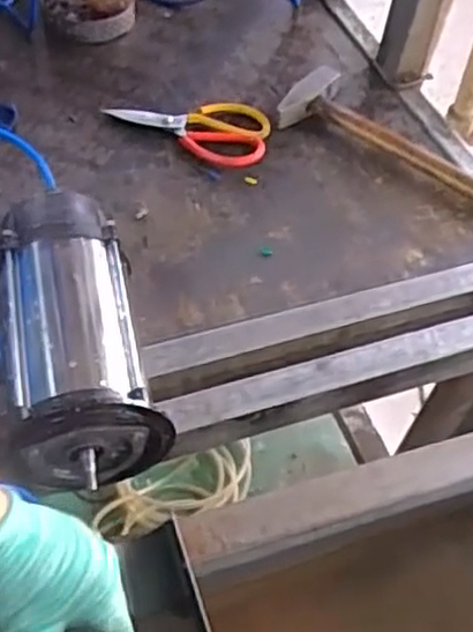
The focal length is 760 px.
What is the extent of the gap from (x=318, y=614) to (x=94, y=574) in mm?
377

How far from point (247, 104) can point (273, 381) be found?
1.341 ft

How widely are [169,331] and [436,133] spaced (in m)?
0.458

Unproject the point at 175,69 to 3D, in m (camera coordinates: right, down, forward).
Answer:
(-0.083, -0.336, 1.033)

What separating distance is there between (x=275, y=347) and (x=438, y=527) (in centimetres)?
24.9

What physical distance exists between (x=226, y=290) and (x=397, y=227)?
22.3 cm

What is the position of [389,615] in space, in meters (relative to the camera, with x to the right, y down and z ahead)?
(0.153, 0.300, 0.785)

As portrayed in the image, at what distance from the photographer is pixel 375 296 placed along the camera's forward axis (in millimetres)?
818

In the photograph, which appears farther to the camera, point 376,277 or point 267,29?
point 267,29

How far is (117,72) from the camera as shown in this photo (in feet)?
3.353

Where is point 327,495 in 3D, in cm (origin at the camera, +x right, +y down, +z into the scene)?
(7.9, 15.7, 68.2)

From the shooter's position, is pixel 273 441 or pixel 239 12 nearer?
pixel 239 12

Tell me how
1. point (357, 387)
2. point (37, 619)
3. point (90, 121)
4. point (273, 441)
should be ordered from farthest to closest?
point (273, 441) → point (90, 121) → point (357, 387) → point (37, 619)

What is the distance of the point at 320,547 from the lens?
2.349 ft

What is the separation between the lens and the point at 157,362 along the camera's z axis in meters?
0.745

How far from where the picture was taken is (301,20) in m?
1.104

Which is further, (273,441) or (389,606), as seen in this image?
(273,441)

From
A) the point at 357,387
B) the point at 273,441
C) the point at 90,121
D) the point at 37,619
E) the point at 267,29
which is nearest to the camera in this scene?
the point at 37,619

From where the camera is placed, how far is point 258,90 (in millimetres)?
1002

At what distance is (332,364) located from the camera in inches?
30.07

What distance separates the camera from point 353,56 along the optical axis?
1.067 meters

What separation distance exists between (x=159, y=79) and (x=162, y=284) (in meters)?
0.359

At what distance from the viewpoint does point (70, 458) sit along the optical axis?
24.27 inches
